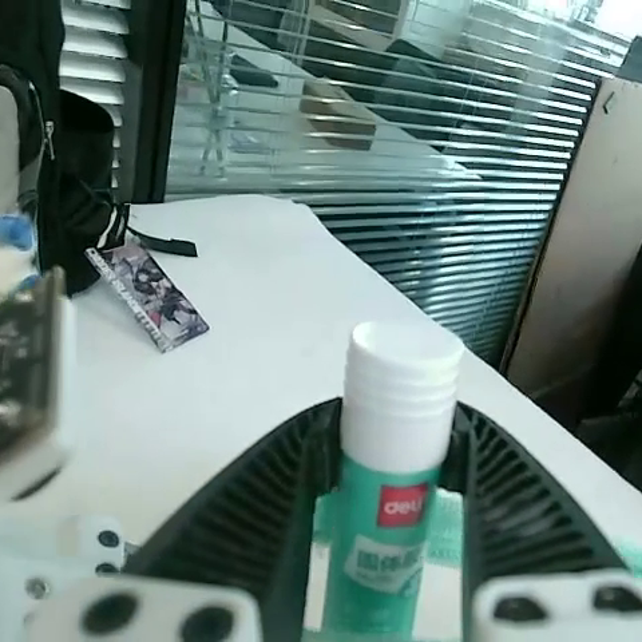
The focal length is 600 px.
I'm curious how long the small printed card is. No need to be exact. 92 mm
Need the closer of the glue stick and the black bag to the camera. the glue stick
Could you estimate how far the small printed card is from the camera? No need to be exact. 478 mm
